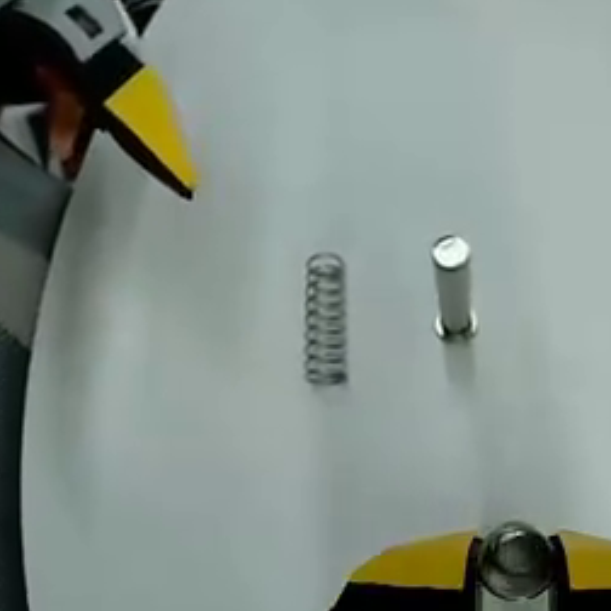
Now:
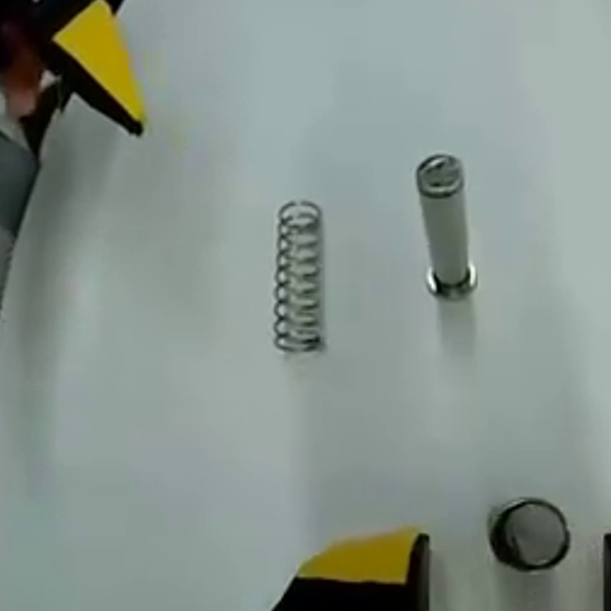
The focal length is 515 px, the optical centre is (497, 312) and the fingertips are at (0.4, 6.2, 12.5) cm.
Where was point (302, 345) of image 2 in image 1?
[329, 379]
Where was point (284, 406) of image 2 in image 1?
[311, 432]
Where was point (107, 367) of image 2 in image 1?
[147, 391]
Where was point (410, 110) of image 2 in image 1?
[420, 164]
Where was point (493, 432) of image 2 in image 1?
[489, 460]
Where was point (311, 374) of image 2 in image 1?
[335, 405]
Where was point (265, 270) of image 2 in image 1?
[295, 312]
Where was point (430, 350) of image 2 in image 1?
[437, 386]
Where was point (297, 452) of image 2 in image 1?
[323, 473]
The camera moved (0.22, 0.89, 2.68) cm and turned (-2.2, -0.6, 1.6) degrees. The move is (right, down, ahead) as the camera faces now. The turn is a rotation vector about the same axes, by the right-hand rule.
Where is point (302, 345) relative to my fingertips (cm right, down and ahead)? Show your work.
Same point in image 1: (329, 379)
Lens distortion: small
Without the rotation = (329, 379) rotated by (2.2, 0.6, -1.6) degrees = (337, 363)
Disparity in x = 337 − 302 = 35 px
Pixels from centre = 337 − 497 = -160 px
Depth = (focal length × move right − pixels from centre × move ahead) ÷ disparity = (515 × 0.22 − (-160) × 2.68) ÷ 35 = (113.3 − (-428.8)) ÷ 35 = 542.1 ÷ 35 = 15.5 cm
Right of the camera ≈ -6.2 cm
Down from the camera ≈ 1.0 cm
From the fingertips = (right, down, depth) − fingertips = (-6.2, 1.0, 15.5) − (0.4, 6.2, 12.5) = (-6.6, -5.2, 3.0) cm
Between the fingers? no
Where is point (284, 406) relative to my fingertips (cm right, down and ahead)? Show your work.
Same point in image 1: (311, 432)
Lens distortion: significant, but it mostly cancels in the depth
Without the rotation = (311, 432) rotated by (2.2, 0.6, -1.6) degrees = (322, 416)
Disparity in x = 322 − 284 = 38 px
Pixels from centre = 322 − 497 = -175 px
Depth = (focal length × move right − pixels from centre × move ahead) ÷ disparity = (515 × 0.22 − (-175) × 2.68) ÷ 38 = (113.3 − (-469)) ÷ 38 = 582.3 ÷ 38 = 15.3 cm
Right of the camera ≈ -6.8 cm
Down from the camera ≈ 3.0 cm
From the fingertips = (right, down, depth) − fingertips = (-6.8, 3.0, 15.3) − (0.4, 6.2, 12.5) = (-7.2, -3.2, 2.8) cm
Between the fingers? no
